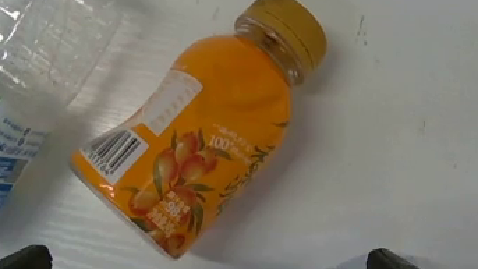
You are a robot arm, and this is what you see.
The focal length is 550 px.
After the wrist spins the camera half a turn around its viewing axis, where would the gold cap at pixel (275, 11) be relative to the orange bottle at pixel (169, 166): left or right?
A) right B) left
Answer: B
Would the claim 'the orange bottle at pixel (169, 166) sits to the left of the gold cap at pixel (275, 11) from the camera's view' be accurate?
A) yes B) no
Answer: A
